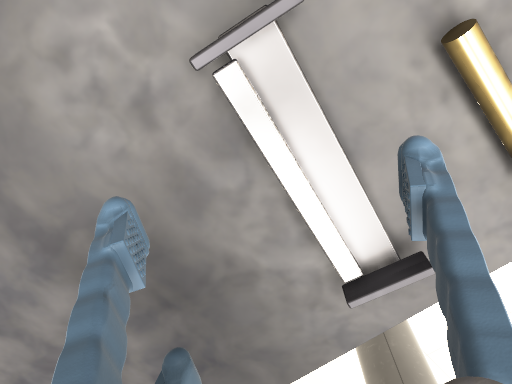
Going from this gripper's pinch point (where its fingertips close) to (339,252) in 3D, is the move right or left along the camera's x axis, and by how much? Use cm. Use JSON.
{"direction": "right", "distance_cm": 5.9}

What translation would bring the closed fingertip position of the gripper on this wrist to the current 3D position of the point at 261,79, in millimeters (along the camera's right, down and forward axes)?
(-1, -72, 48)

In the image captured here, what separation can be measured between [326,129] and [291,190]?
4.8 cm

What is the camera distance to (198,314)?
327mm

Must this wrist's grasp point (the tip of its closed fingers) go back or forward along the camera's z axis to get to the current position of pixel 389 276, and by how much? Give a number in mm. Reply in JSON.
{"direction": "forward", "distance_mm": 103}

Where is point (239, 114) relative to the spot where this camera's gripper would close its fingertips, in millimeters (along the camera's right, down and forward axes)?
(-15, -50, 50)

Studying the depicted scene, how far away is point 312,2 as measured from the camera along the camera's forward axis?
21.3 cm

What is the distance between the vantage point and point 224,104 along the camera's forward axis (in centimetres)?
24.0

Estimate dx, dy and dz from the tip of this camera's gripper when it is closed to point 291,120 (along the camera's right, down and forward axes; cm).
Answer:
(1.9, -4.9, 6.0)

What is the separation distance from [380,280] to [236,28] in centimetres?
20.9

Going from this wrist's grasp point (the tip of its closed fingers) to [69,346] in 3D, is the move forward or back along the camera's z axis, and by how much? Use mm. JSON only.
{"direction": "back", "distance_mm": 76}

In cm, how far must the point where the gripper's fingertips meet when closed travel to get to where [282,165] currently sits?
7.0

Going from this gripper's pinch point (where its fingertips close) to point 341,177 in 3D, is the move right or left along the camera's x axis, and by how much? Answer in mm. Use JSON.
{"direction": "right", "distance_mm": 56}

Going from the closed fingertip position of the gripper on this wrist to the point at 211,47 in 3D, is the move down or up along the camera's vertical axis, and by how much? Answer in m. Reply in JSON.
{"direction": "up", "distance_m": 0.080}

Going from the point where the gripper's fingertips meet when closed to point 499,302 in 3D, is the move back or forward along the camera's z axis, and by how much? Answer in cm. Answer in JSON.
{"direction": "back", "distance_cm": 9.5}

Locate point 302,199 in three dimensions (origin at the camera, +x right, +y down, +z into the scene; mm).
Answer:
(33, 5, 255)

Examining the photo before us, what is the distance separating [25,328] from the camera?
1.101ft

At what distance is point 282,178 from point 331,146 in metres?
0.040

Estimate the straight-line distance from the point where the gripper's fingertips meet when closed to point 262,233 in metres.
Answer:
0.115

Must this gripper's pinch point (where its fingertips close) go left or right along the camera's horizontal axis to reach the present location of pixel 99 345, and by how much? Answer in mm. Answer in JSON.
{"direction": "left", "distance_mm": 49}
